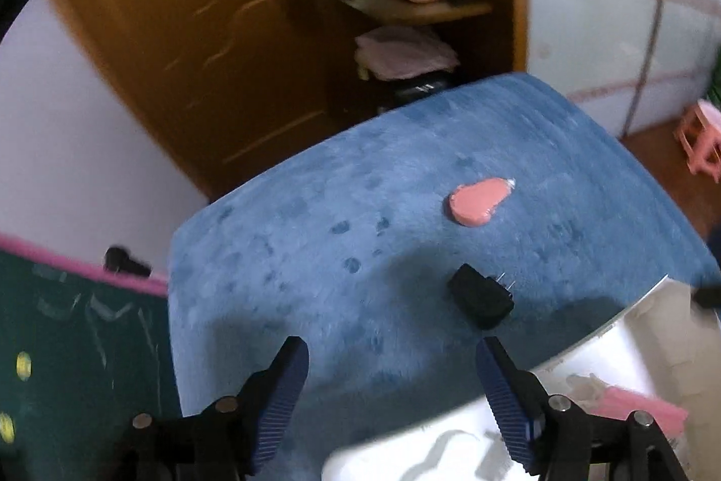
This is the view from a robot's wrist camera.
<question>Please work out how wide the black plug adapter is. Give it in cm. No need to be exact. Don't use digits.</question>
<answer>Four centimetres.</answer>
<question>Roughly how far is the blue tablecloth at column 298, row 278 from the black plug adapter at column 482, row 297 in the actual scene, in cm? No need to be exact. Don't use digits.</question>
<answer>Nineteen centimetres.</answer>
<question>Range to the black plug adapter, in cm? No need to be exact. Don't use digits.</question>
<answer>Twenty-six centimetres.</answer>
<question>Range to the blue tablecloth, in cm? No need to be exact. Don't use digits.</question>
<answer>Thirty-three centimetres.</answer>
